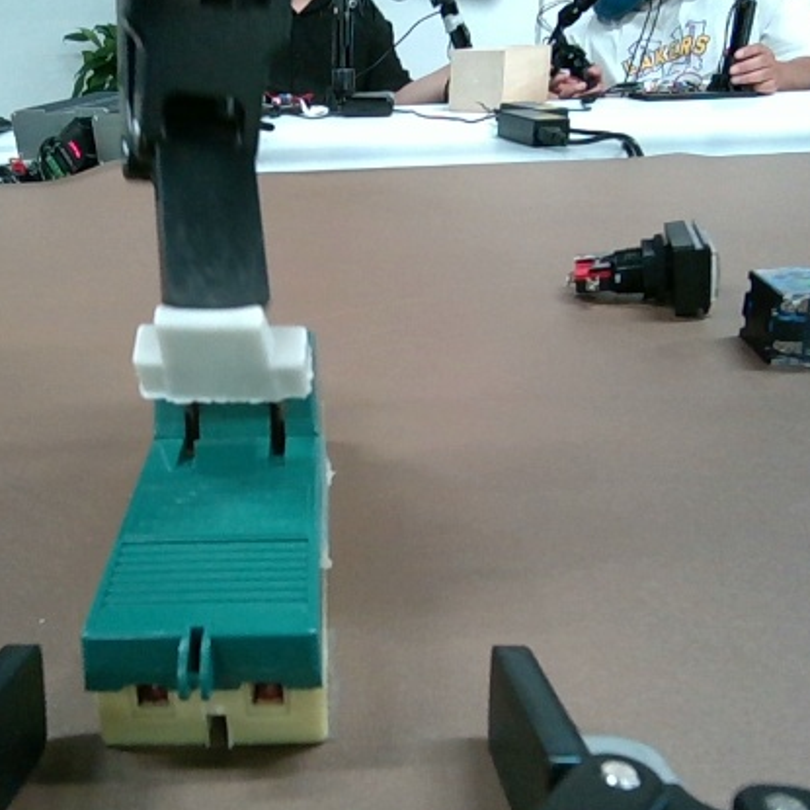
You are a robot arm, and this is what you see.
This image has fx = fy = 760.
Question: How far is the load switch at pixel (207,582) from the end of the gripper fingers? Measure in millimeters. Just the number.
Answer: 37

